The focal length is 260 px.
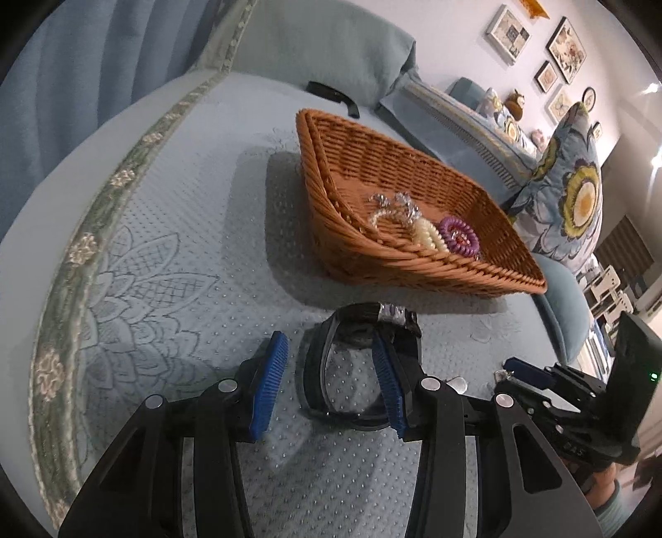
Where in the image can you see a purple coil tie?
(457, 240)

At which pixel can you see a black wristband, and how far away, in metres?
(352, 373), 0.136 metres

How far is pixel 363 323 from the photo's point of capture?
12.4 centimetres

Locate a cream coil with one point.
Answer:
(430, 236)

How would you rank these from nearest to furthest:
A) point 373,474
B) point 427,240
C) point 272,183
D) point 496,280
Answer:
point 373,474
point 496,280
point 427,240
point 272,183

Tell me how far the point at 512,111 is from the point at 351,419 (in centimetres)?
185.3

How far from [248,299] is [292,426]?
74 millimetres

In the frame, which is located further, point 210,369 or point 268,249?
point 268,249

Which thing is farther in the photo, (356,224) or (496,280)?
(496,280)

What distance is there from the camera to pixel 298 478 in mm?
89

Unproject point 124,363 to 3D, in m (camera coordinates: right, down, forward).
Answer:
(-0.101, 0.044, 0.088)

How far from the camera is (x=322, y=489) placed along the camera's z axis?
89mm

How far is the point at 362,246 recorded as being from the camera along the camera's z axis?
109 millimetres

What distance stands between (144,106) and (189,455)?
0.48m

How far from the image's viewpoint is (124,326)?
0.10 meters

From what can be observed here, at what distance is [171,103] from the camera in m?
0.29

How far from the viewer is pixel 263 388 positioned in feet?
0.25

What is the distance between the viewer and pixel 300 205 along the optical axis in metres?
0.21

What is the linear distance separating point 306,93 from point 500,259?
0.74 meters

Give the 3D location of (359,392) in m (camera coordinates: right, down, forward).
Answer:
(0.016, 0.066, 0.130)
